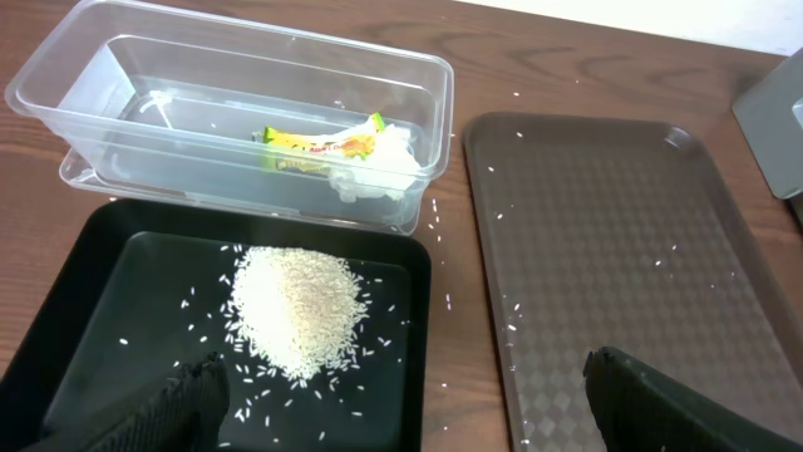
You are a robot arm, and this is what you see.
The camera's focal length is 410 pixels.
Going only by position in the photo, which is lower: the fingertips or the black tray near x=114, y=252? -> the fingertips
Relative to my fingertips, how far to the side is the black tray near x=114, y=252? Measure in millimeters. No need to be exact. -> 241 mm left
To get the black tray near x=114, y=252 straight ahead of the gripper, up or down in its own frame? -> down
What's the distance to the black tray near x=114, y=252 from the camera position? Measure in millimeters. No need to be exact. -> 336 mm
